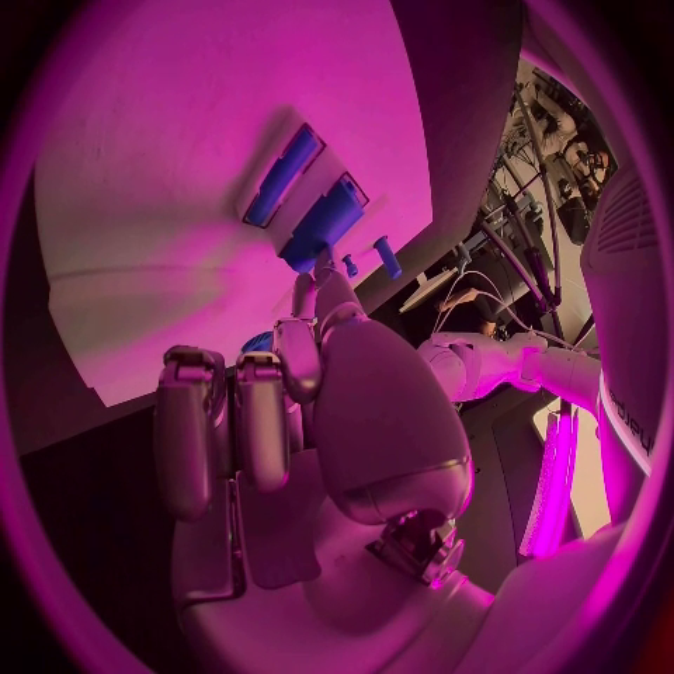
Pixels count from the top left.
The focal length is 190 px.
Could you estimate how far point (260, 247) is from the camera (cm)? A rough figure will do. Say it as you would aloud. thirteen centimetres
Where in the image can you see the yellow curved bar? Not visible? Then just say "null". null
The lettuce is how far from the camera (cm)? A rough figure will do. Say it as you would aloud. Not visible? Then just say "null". null
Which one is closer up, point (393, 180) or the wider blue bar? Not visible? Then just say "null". the wider blue bar
